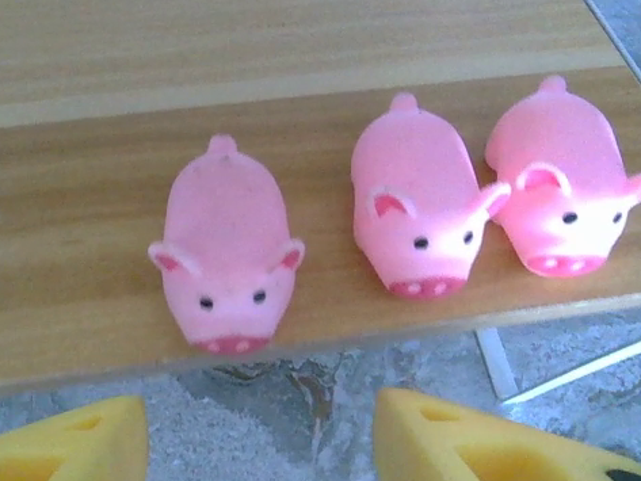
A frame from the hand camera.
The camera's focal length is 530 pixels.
To separate the pink toy located at (553,145) from the pink pig located at (423,210) by inserting the gripper between them, on which side of the pink toy located at (553,145) does it enter in the image, right or left?
Answer:
Left.
If this image were rotated a full 360 degrees, on which side of the pink pig located at (423,210) would the pink toy located at (553,145) be, left or right?
Answer:
Right.
